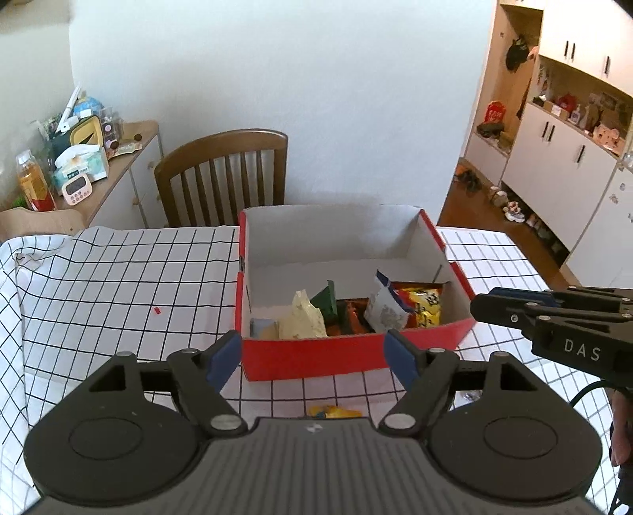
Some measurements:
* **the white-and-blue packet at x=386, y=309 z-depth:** 32.5 centimeters
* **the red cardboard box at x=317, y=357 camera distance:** 29.9 centimeters
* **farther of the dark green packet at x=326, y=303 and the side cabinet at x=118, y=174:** the side cabinet
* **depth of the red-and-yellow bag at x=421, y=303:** 33.4 centimeters
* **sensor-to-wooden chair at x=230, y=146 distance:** 85.9 centimeters
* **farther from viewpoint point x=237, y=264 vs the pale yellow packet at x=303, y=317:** point x=237, y=264
